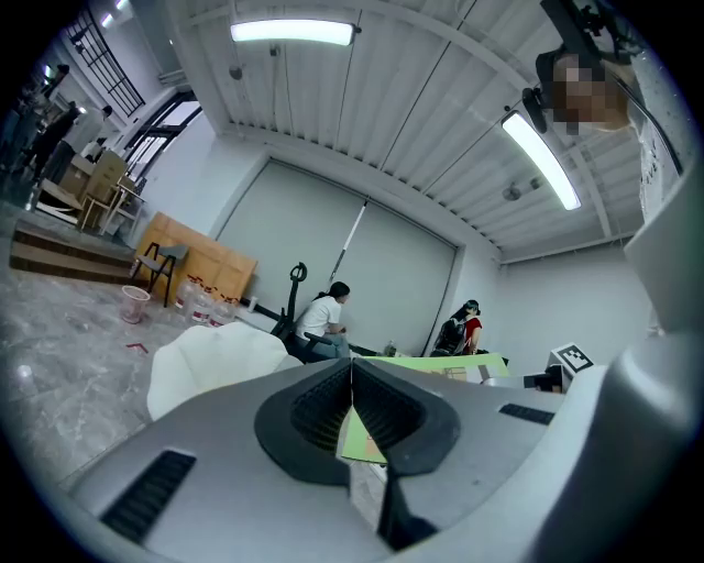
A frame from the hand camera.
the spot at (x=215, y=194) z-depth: 1.7 metres
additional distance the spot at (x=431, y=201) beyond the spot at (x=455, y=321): 0.4 metres
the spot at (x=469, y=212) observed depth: 2.0 metres
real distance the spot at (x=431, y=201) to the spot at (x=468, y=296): 1.5 metres
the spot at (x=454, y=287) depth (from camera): 2.2 metres
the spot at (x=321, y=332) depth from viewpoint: 1.5 metres
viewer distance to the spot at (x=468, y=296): 2.2 metres
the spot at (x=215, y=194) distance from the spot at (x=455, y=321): 3.4 metres
